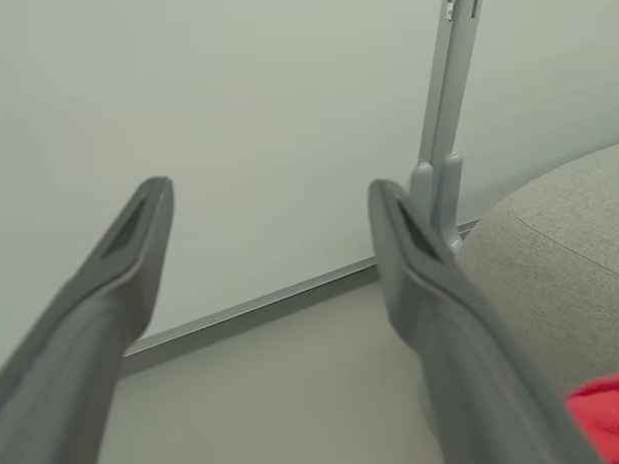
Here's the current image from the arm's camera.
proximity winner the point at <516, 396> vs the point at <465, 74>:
point at <516, 396>
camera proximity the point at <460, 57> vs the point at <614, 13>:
point at <460, 57>
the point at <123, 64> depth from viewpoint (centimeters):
47
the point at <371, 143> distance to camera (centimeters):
72
